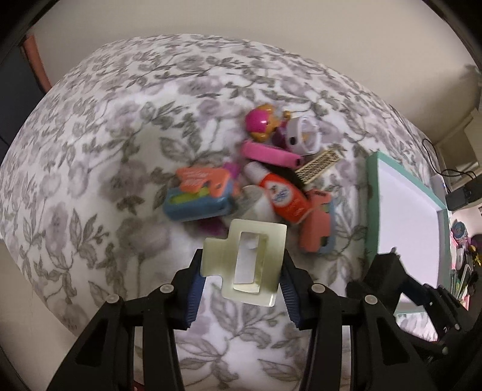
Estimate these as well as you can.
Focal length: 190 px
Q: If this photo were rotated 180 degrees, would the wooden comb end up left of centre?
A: yes
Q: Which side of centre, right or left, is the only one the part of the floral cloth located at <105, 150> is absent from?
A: right
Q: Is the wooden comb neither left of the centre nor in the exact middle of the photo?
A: yes
